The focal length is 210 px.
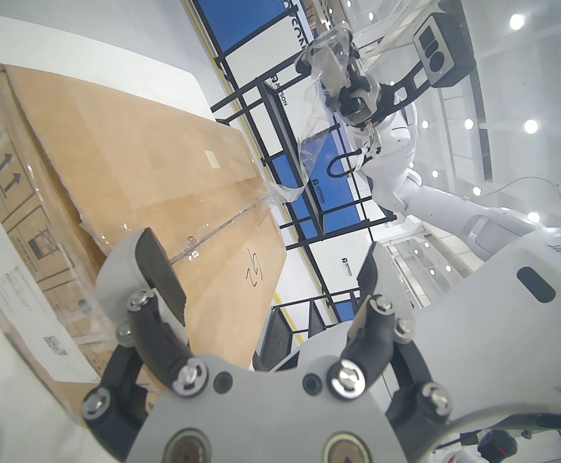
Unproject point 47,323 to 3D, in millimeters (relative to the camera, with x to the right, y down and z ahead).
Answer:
(-141, 56, 122)

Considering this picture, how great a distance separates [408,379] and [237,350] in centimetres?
13.6

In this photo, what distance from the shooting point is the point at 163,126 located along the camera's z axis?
6.57 inches

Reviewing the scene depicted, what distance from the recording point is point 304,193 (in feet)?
3.292

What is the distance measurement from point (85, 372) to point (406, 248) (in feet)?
17.663

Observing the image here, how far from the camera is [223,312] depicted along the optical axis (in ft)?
0.551

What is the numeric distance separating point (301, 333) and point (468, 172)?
14.689ft

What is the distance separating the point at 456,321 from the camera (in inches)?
13.02

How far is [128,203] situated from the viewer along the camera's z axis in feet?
0.373

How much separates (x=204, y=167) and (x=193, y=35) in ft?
9.902

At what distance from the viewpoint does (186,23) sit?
208.4 cm

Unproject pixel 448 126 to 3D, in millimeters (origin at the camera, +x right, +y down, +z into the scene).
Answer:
(3366, -2033, 3687)

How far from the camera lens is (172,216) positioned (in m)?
0.142

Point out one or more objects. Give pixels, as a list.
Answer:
- tape strip [313,132]

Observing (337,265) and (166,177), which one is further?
(337,265)

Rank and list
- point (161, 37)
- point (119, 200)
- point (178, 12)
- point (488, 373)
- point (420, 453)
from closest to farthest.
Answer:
point (420, 453) → point (119, 200) → point (488, 373) → point (161, 37) → point (178, 12)

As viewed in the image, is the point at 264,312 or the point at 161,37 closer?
the point at 264,312

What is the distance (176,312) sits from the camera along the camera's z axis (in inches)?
3.58
